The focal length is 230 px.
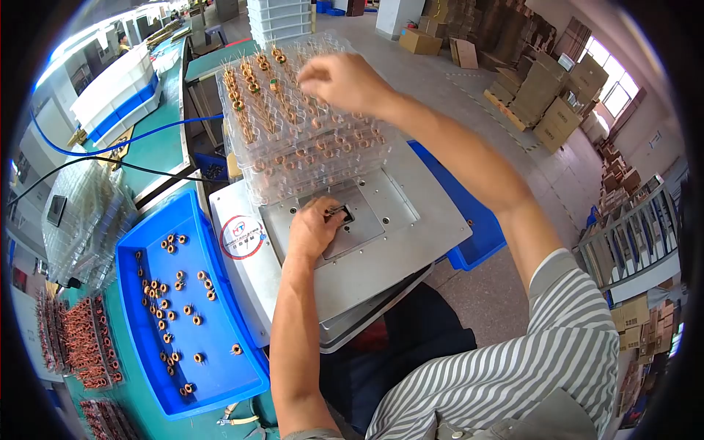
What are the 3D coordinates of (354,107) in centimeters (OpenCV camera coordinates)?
(0.4, -14.4, 23.4)

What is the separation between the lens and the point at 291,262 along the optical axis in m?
0.36

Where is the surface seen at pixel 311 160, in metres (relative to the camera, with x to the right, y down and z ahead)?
(-0.070, -0.123, 0.378)

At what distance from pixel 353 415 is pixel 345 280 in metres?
0.32

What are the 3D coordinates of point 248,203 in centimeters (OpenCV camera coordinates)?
(-21.8, -5.8, 44.2)

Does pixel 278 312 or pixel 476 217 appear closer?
pixel 278 312

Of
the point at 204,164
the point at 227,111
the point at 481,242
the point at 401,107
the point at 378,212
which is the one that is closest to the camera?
the point at 401,107

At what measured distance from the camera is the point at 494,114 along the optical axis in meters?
1.77

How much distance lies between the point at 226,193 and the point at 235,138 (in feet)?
0.55

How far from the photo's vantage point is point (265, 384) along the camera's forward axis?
0.901 feet

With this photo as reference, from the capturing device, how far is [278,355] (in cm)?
28.7

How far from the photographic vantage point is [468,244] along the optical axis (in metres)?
0.62

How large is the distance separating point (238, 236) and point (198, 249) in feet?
0.40

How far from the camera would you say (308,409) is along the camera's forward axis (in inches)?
9.15

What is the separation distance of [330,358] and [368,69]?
62.9 cm

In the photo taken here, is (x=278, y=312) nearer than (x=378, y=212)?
Yes

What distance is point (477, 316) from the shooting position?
1.07m

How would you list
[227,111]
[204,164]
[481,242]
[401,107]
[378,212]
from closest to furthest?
[401,107] < [227,111] < [378,212] < [481,242] < [204,164]

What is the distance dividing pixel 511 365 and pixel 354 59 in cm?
40.7

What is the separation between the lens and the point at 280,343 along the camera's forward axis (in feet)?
0.97

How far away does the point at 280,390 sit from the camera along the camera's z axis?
257 mm

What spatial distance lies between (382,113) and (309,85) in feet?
0.35
